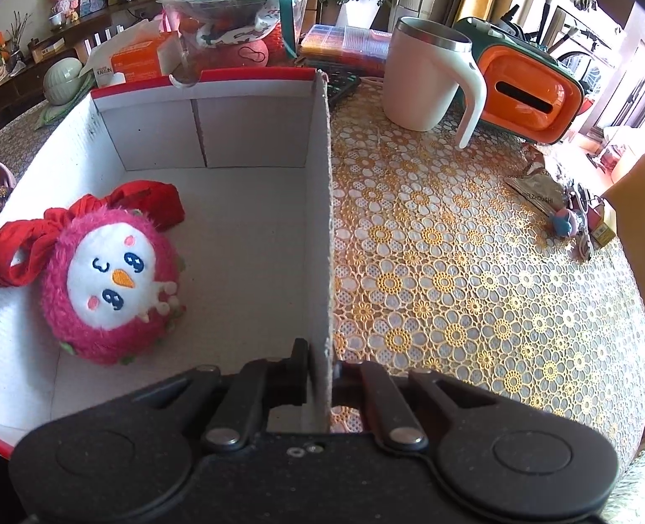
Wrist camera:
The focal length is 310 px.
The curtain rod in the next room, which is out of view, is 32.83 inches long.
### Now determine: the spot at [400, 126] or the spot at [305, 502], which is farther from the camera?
The spot at [400, 126].

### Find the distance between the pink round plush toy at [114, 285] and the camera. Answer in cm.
Approx. 13.3 centimetres.

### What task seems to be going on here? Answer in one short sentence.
The gripper seems to be moving a plush toy into or out of an open box.

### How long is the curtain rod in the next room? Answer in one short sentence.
The curtain rod is 32.83 inches long.

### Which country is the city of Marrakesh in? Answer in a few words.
It is in Morocco.

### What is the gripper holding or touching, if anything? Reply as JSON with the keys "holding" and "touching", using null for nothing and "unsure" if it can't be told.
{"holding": null, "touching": "unsure"}

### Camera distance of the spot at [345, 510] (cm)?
Approx. 3.5 centimetres.

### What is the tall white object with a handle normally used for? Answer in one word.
Drinking

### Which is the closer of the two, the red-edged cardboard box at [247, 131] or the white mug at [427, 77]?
The red-edged cardboard box.

